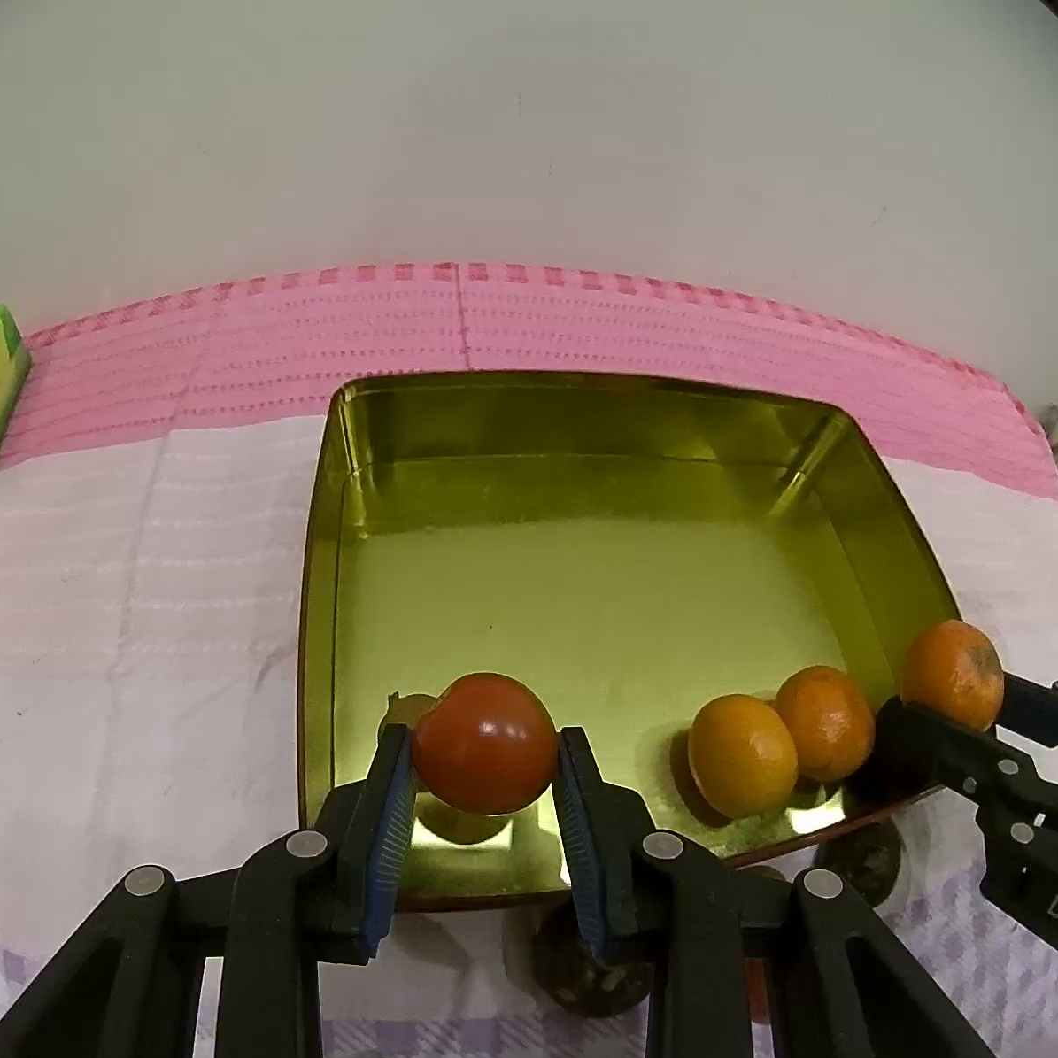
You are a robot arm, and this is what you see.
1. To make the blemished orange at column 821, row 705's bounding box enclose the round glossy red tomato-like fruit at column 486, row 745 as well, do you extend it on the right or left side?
left
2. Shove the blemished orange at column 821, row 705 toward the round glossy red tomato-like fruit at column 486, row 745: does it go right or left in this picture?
left
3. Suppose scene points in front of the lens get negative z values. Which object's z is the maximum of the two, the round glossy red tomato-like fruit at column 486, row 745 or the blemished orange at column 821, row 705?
the round glossy red tomato-like fruit
